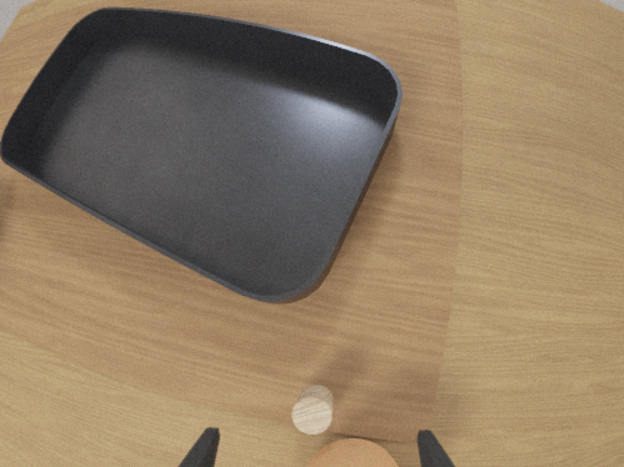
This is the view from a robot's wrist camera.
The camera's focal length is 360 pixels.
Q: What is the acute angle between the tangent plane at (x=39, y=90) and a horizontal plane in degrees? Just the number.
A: 90
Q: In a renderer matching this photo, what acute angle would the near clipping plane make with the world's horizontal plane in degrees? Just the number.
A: 14
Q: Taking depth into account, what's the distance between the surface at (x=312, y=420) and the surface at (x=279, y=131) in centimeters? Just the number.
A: 20.4
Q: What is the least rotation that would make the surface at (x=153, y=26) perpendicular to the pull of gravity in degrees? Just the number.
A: 90
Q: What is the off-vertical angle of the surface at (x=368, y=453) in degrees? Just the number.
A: 2
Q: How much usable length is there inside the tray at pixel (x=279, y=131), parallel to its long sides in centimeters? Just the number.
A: 34.1
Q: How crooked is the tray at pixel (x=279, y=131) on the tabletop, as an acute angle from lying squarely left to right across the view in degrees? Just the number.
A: 25
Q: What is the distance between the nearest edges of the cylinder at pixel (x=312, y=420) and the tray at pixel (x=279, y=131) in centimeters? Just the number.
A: 5.8
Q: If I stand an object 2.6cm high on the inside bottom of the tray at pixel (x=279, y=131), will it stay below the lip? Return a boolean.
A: true
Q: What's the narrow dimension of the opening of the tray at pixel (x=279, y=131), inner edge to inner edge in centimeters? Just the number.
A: 18.2
